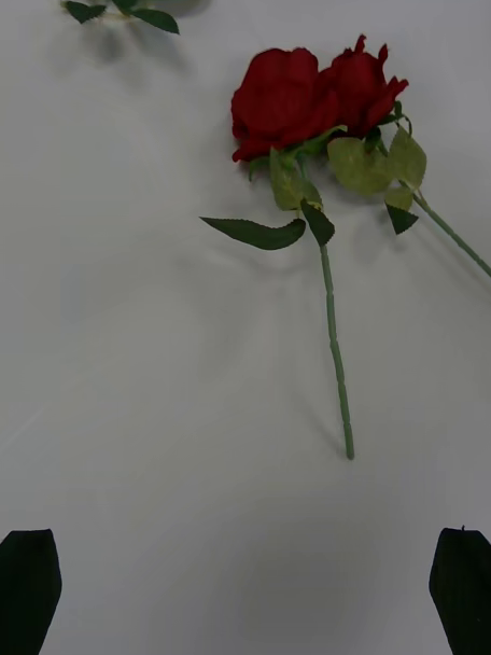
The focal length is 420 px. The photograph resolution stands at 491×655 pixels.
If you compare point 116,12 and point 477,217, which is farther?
point 477,217

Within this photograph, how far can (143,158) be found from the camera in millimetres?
319

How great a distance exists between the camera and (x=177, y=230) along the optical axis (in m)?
0.315

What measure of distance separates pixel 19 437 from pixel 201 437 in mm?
113

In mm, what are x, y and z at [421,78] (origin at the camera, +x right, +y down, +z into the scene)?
(184, -261, 439)

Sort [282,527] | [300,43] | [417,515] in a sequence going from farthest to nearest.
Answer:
[300,43], [417,515], [282,527]

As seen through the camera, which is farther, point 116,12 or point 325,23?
point 325,23

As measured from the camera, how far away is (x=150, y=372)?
0.941ft

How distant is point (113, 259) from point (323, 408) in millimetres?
189

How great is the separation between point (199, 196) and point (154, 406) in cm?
16.2

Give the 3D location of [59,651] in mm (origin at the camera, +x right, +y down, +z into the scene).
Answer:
(-106, 186, 237)

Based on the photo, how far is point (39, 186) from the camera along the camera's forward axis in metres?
0.289

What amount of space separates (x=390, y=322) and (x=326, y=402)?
0.093 meters

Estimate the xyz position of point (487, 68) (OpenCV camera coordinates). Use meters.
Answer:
(0.275, -0.295, 0.478)

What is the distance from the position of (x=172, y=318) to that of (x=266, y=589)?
0.196m

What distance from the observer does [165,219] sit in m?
0.314

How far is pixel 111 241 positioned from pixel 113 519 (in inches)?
7.26

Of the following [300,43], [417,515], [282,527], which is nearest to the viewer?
[282,527]

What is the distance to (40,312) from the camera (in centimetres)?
27.3

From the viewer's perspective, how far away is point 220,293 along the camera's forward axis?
31.5 centimetres

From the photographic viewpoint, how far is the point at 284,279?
1.099ft

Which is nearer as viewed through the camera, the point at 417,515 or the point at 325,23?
the point at 417,515

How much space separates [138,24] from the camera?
342mm
